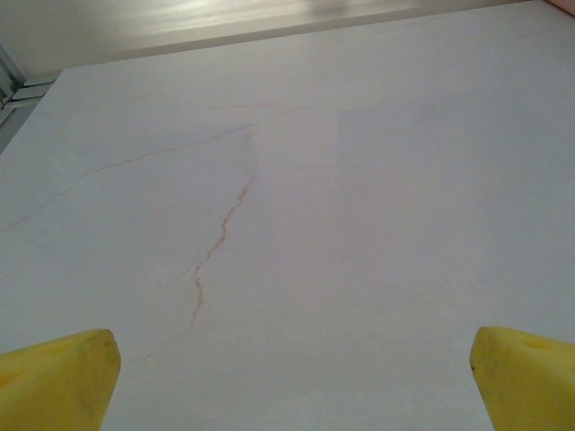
The faint reddish vein at (x=223, y=237) — depth? Tell me briefly. Roughly 0.202 meters.
What is the depth value of the spot at (x=393, y=283)? Tell me briefly. Roughly 0.171 meters.
I'd like to know which is nearer the camera: the spot at (x=276, y=127) or the spot at (x=137, y=285). Answer in a sentence. The spot at (x=137, y=285) is nearer the lens.
Tell me how far into the scene the spot at (x=538, y=403) sits, measured from the camera. Tell me briefly. 0.070 meters, roughly.
Let me know the depth of the spot at (x=293, y=348). Tell me briefly. Somewhere near 0.156 meters.
Range to the spot at (x=147, y=390)? Answer in a sentence. The camera is 0.152 meters from the spot at (x=147, y=390).
